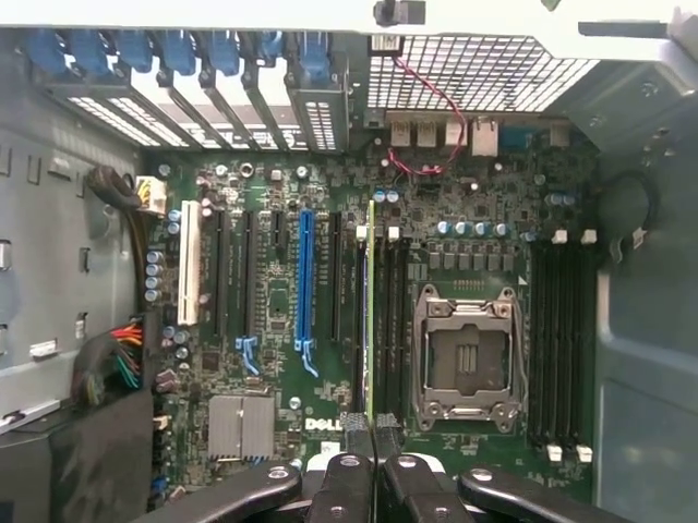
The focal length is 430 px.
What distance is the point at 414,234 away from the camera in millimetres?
307

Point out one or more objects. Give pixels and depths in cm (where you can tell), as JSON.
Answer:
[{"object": "ram", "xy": [371, 316]}, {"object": "socket", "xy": [464, 353], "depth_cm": 30.2}]

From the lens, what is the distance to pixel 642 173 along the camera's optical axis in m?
0.26

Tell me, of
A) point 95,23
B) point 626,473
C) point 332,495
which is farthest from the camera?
point 626,473

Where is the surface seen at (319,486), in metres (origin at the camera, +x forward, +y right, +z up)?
(0.091, -0.006, -0.047)

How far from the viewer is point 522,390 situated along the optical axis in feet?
0.99

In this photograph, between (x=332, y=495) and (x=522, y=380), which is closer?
(x=332, y=495)

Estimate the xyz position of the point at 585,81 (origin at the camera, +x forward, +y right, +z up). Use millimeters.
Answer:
(224, 125, 98)

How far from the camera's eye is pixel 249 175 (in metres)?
0.31

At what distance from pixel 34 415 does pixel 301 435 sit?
16.2 centimetres

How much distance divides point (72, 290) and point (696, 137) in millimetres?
344

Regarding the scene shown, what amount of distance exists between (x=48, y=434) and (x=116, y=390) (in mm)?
77

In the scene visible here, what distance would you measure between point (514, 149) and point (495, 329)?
0.13m

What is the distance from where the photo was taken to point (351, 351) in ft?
1.00

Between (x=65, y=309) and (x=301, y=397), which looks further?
(x=301, y=397)

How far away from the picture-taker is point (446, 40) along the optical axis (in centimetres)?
19.0

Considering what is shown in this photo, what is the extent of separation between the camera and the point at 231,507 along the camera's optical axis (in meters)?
0.08

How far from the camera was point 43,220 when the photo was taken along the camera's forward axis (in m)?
0.22
